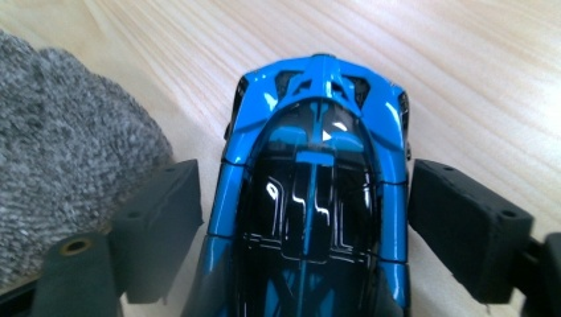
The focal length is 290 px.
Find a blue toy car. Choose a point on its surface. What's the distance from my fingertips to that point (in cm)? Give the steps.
Where the fingertips would meet: at (302, 174), depth: about 11.2 cm
Blue toy car: at (304, 251), depth: about 7.0 cm
Forward = object depth - fingertip depth = 7.0 - 11.2 = -4.2 cm
Right of the fingertips: about -0.3 cm
Down from the fingertips: about 1.6 cm
Total distance = sqrt(forward^2 + right^2 + down^2) = sqrt((-4.2)^2 + (-0.3)^2 + 1.6^2) = 4.5 cm
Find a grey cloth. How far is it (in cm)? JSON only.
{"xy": [85, 145], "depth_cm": 9.4}
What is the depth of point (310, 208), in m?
0.07
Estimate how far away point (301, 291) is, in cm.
6.8
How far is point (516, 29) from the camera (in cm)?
15.1
